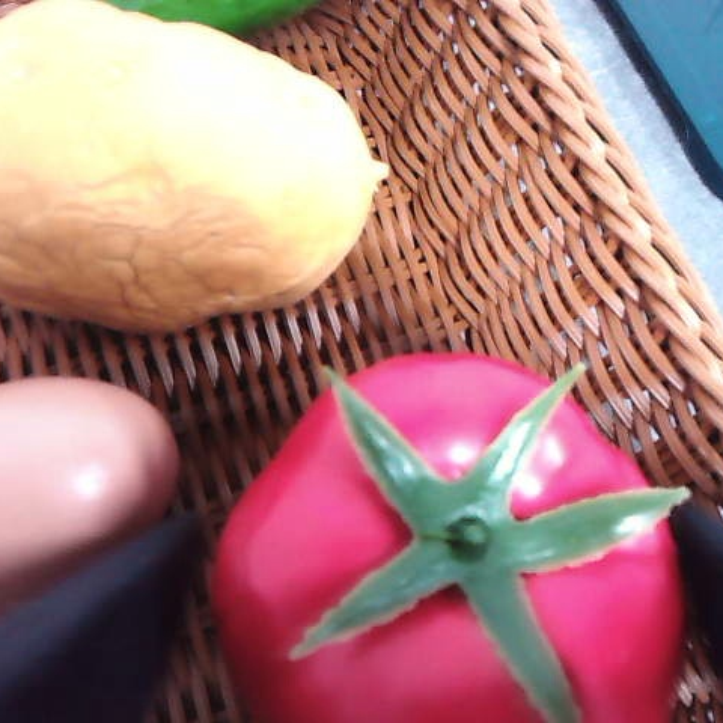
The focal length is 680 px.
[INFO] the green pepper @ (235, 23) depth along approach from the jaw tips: 8.9 centimetres
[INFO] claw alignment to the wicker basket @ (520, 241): right 1.8 centimetres / up 4.1 centimetres
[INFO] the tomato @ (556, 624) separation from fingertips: 3.3 centimetres
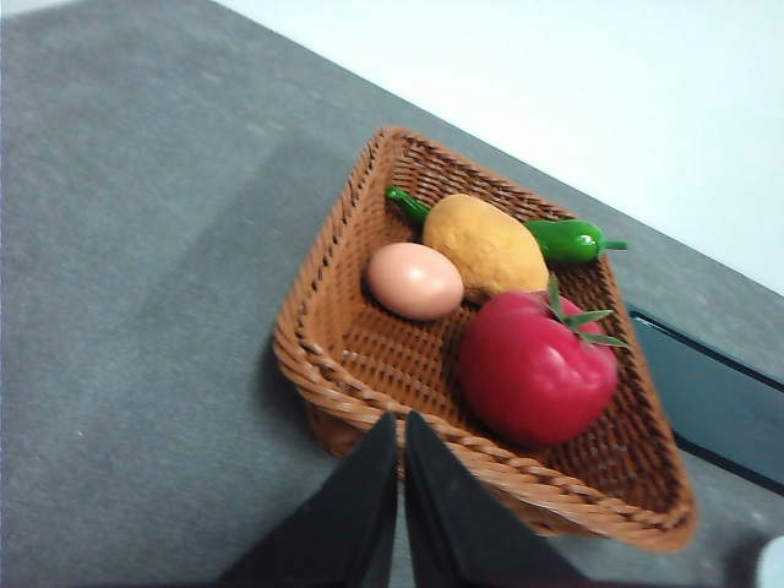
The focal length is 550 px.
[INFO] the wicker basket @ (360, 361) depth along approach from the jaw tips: 15.6 centimetres
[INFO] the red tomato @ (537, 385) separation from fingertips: 14.7 centimetres
